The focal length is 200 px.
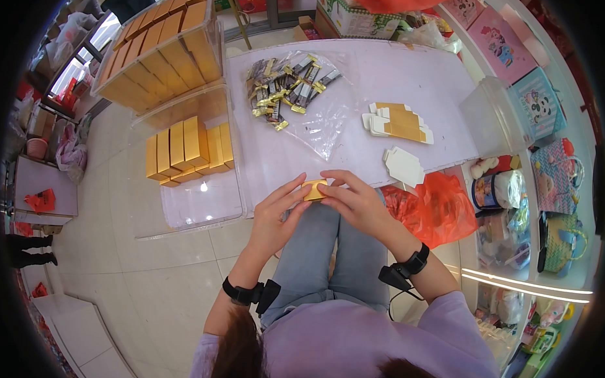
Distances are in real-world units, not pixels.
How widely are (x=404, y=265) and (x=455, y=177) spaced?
2.879 feet

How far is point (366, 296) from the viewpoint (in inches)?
17.75

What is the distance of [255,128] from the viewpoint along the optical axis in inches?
17.80

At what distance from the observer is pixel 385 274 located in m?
0.316

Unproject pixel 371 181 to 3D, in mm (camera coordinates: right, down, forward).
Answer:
(163, -18, 452)

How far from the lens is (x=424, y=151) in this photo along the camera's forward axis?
465 millimetres

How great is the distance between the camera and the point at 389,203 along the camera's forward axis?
0.829 metres

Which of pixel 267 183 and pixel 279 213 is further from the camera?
pixel 267 183

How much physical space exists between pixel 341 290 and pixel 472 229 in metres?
0.793

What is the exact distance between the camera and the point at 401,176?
0.443 m

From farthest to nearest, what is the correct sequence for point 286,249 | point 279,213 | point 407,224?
point 407,224, point 286,249, point 279,213

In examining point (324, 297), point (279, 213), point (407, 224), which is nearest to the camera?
point (279, 213)

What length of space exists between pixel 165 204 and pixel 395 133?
0.609m

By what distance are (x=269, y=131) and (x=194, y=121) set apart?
0.580ft

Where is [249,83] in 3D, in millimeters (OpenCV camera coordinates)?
(-132, -262, 435)

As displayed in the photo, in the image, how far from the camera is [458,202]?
0.774 meters

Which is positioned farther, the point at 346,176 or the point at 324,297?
the point at 324,297

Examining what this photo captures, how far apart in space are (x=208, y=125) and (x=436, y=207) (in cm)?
104.7

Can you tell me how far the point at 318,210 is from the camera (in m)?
0.468

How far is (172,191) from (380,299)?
615mm

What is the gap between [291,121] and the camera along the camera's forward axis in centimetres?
45.5

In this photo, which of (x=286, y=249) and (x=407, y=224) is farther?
(x=407, y=224)

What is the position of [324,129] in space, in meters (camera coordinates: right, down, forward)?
(0.053, -0.142, 0.459)
